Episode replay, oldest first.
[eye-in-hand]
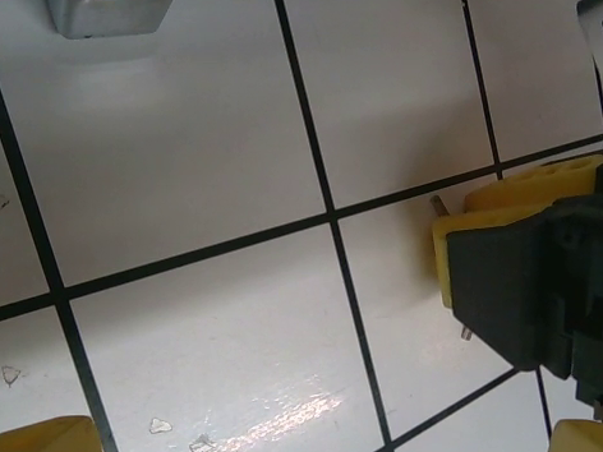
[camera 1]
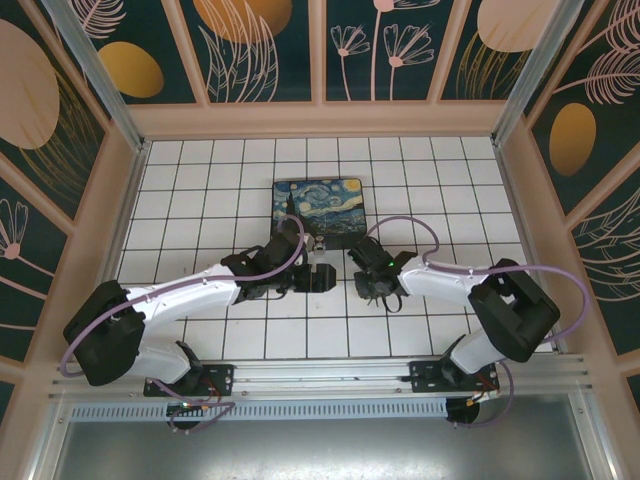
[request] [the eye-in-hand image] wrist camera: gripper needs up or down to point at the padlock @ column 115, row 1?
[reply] up
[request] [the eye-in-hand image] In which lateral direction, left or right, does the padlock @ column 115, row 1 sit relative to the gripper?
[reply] left
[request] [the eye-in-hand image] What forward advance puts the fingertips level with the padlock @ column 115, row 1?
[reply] roughly 3.2 in
